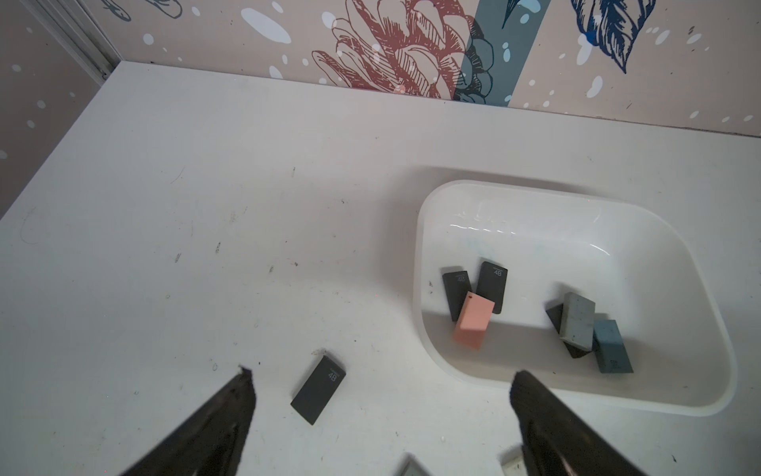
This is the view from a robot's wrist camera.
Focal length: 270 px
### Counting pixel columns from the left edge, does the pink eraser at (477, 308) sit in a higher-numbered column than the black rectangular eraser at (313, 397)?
Yes.

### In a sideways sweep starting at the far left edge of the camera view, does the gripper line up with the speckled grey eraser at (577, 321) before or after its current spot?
After.

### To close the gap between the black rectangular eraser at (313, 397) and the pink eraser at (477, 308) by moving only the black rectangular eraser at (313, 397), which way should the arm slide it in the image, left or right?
Right.

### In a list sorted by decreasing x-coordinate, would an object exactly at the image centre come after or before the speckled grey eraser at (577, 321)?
After.

